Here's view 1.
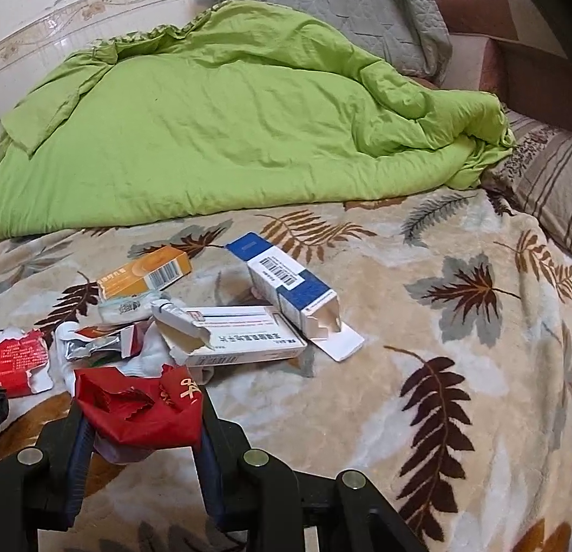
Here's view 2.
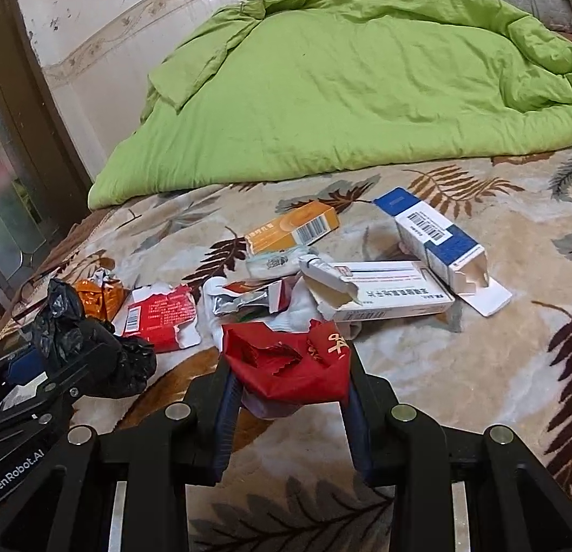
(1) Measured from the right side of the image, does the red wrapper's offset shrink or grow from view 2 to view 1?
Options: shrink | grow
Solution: grow
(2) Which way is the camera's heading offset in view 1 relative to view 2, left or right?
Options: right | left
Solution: right
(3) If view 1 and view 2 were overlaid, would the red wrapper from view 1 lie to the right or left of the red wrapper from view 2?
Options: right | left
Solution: left
